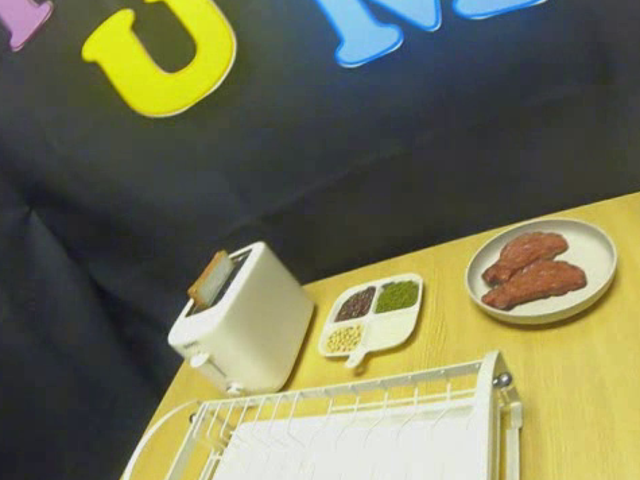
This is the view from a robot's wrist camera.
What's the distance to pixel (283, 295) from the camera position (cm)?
69.3 cm.
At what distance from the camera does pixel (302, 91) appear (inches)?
27.1 in.
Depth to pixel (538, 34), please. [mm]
536 mm.
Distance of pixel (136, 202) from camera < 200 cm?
Yes.
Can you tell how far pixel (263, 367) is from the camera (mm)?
588 mm.
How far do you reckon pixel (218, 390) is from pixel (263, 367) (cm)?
17.7 cm.
